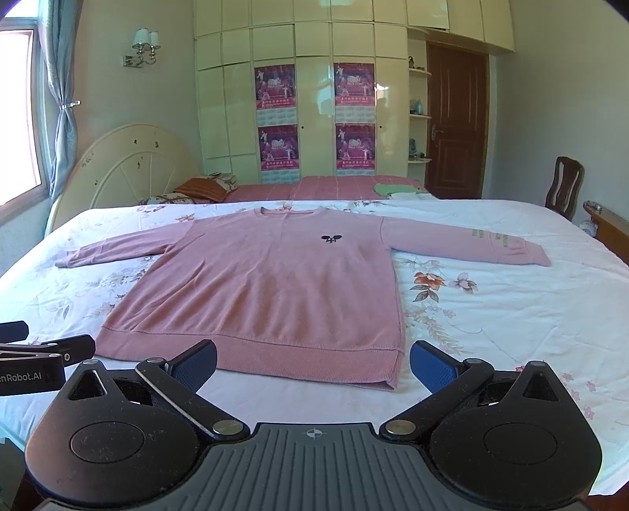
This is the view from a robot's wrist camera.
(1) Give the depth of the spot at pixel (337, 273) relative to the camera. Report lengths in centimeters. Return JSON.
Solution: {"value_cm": 45.4}
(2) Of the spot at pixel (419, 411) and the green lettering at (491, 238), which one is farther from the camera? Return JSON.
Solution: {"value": "green lettering at (491, 238)"}
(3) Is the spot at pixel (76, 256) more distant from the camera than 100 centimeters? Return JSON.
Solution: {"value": false}
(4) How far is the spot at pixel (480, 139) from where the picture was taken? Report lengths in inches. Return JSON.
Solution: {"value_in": 112.8}
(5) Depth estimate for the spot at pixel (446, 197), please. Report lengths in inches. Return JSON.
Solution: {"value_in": 126.9}
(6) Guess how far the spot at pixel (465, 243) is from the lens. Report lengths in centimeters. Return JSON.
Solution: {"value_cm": 53.6}
